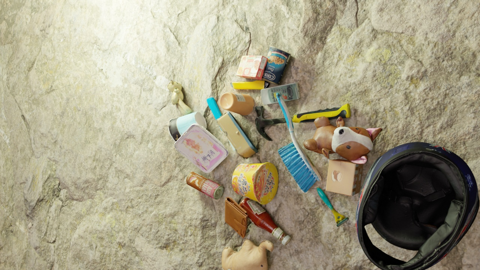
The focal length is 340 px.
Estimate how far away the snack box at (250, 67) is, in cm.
117.9
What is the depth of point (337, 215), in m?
1.050
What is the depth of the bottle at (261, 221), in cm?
116.7
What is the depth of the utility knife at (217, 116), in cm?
129.1
